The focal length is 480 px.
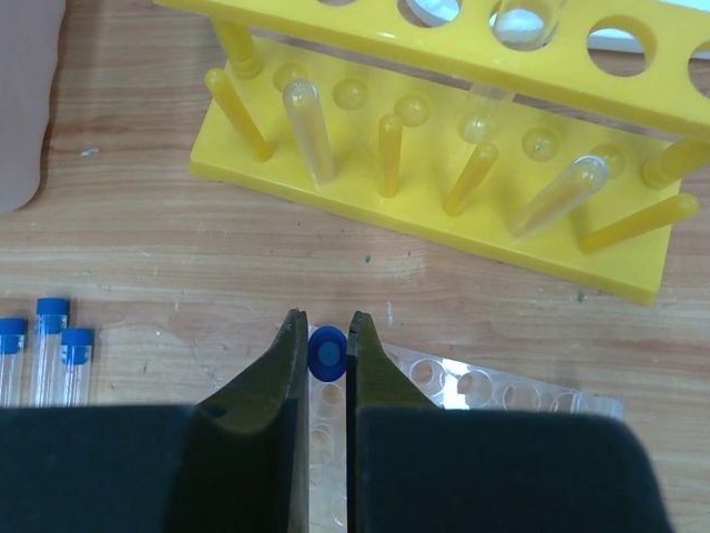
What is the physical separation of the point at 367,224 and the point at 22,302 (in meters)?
0.180

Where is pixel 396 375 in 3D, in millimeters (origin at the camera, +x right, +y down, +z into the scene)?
(8, 22, 95)

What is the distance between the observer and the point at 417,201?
22.5cm

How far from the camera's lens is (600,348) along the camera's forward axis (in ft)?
0.733

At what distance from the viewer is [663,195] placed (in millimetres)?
220

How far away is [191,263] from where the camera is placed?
240 millimetres

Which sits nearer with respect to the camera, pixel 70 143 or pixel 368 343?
pixel 368 343

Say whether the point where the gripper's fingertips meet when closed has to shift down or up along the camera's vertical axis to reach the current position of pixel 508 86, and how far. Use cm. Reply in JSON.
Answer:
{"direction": "up", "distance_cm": 7.9}

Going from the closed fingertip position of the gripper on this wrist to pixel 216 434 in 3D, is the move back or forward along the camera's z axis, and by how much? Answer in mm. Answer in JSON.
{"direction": "back", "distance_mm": 108}

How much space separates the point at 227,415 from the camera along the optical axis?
0.239 ft

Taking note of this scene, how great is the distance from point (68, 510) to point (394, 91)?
9.14 inches

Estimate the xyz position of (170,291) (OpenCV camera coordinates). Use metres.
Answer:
(-0.092, 0.012, 0.238)

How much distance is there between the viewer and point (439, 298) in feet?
0.758

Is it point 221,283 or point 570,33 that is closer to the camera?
point 570,33

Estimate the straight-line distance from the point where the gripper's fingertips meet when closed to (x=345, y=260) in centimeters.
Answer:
9.0

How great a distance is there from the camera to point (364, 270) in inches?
9.25

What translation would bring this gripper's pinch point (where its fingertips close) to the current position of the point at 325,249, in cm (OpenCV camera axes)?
(-0.8, -2.7, 8.9)

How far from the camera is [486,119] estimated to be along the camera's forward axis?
0.734 feet

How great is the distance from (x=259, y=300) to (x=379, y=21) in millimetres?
137

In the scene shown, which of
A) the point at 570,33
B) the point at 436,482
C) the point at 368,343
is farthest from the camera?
the point at 570,33

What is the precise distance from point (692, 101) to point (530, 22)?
5.6 cm

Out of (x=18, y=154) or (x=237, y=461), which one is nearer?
(x=237, y=461)

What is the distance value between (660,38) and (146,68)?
0.241 m

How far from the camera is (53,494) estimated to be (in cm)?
3.0

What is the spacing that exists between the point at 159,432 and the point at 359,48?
157 mm

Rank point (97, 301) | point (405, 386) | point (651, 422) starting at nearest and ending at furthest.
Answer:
point (405, 386) < point (651, 422) < point (97, 301)

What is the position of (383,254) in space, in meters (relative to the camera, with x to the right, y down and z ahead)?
(0.014, -0.006, 0.236)
